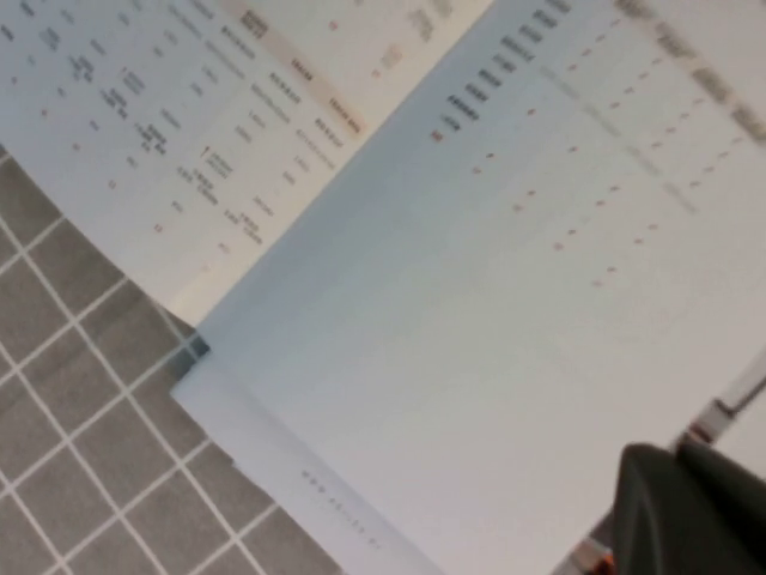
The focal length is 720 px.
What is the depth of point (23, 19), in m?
0.34
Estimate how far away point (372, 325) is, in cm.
33.1
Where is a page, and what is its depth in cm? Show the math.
Pixel: (533, 300)
Edges: (404, 106), (716, 393)
Size in the image = √((716 − 404)² + (393 − 106)²) = 424 px
True size ≈ 18.8 cm
Distance from the camera = focal length × true size / size in the image = 720 × 18.8 / 424 = 31.9 cm
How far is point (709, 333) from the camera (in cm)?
32.1
